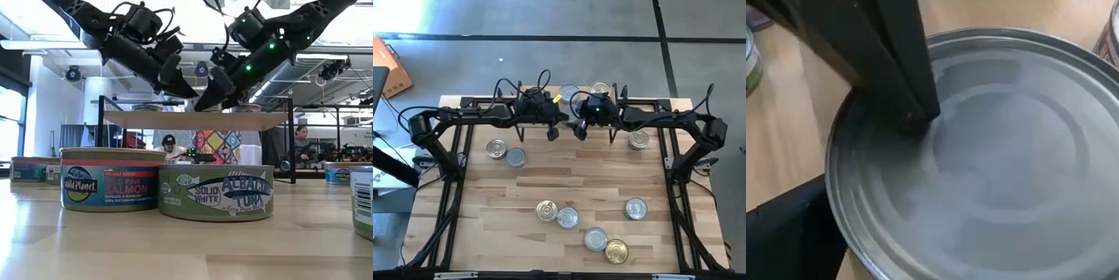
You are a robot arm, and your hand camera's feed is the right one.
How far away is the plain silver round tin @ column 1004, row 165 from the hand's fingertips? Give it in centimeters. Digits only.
2.0
